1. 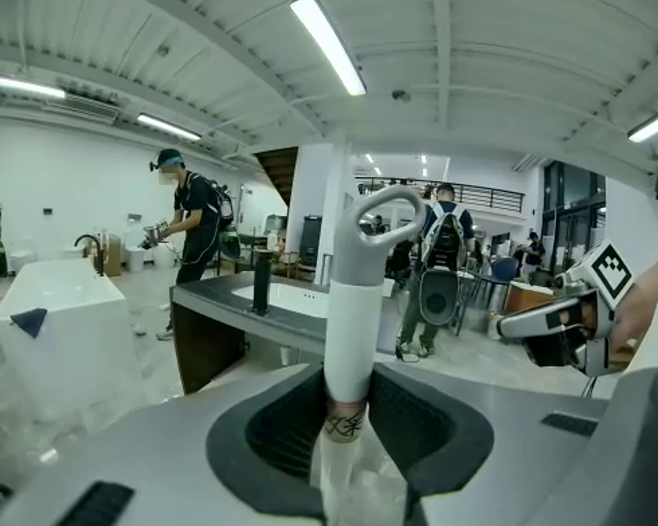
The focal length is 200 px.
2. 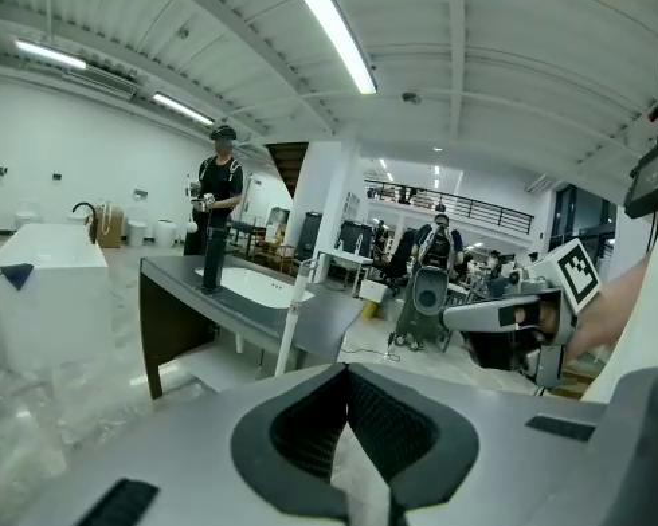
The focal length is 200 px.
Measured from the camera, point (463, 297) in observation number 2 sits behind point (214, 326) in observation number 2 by 3.2 feet.
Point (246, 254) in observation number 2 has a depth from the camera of 10.3 feet.
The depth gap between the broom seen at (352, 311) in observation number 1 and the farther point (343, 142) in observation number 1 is 9.5 feet.
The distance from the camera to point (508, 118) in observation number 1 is 5.6 feet.
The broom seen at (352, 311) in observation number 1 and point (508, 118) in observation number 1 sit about 11.0 feet from each other.
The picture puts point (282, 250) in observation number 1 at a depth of 10.6 feet.
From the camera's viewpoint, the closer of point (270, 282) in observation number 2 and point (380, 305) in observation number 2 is point (270, 282) in observation number 2.
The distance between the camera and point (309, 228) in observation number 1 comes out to 11.8 feet.
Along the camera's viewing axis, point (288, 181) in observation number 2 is 15.7 feet out.
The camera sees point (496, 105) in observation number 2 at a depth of 4.8 feet.
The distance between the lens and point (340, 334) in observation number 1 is 0.3 feet.
